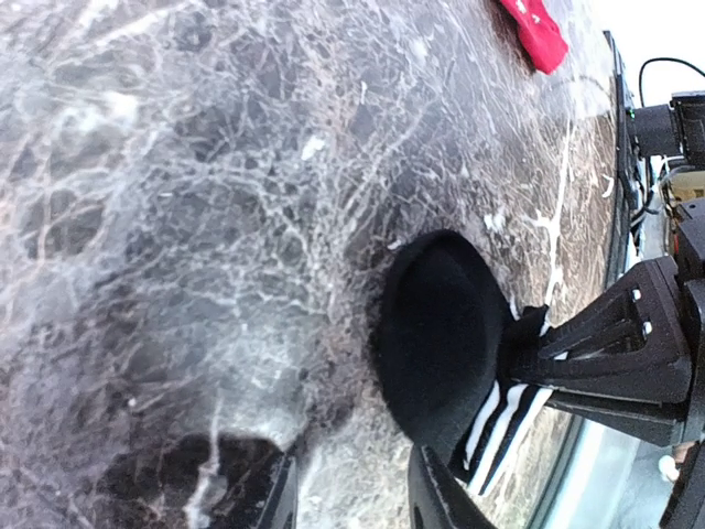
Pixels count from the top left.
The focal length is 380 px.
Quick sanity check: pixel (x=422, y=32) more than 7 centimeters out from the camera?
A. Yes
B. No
A
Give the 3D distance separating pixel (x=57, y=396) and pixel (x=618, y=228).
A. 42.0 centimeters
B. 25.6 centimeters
A
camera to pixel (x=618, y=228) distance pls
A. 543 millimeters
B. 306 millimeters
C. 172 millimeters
B
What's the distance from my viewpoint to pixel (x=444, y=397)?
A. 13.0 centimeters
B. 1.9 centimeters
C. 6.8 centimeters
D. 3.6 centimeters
A
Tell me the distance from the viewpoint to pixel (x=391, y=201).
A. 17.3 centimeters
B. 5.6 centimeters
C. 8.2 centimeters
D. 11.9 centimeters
D
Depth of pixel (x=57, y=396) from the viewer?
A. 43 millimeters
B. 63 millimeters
B
